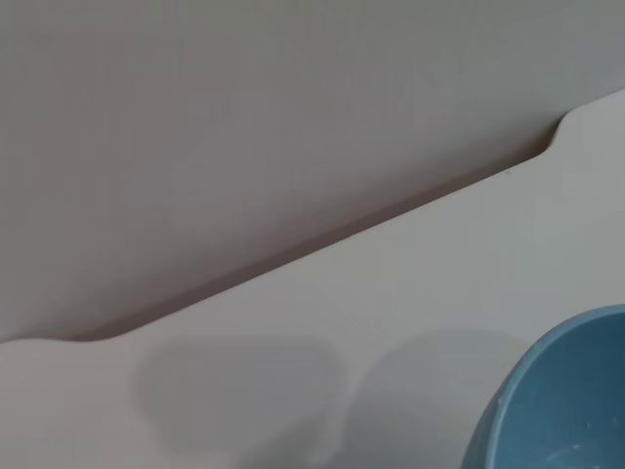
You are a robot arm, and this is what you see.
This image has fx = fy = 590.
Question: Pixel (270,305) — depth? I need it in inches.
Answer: 13.0 inches

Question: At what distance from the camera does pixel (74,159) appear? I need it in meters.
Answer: 0.249 meters

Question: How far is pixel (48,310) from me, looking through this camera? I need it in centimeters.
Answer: 31.0 centimeters

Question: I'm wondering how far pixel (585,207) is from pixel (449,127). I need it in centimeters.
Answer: 10.3 centimeters

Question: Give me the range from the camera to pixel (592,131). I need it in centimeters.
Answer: 42.7 centimeters

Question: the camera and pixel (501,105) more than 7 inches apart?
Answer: yes

